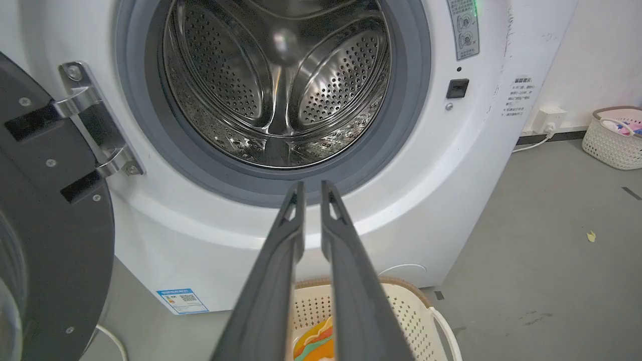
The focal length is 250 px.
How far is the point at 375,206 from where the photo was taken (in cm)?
39.5

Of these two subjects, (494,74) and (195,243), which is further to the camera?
(195,243)

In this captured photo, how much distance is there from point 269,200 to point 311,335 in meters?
0.28

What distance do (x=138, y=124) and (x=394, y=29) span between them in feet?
0.99

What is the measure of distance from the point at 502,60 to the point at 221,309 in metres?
0.66

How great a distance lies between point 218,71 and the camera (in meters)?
0.59

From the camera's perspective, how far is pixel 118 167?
0.943ft

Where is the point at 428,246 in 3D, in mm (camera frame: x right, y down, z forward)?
(208, 131, 446)

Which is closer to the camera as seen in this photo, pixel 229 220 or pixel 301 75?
pixel 229 220

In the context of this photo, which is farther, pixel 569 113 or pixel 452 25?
pixel 569 113

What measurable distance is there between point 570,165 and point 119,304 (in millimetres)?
1551

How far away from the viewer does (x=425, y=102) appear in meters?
0.30

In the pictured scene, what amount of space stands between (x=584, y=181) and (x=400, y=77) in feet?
3.33

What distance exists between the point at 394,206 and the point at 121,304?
711mm

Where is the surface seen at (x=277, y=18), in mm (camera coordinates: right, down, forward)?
(-86, -359, 549)

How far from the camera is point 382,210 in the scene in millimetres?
397

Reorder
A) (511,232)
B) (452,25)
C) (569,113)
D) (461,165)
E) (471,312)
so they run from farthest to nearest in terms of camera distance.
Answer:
(569,113) > (511,232) > (471,312) > (461,165) > (452,25)

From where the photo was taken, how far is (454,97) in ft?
0.95

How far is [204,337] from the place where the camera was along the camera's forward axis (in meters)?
0.53

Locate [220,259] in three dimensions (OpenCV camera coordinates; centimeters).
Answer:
(-16.2, 14.5, 42.1)

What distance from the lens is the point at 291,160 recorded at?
47.0 cm

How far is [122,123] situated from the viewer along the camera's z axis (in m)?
0.28

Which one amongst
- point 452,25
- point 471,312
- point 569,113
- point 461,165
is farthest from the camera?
point 569,113
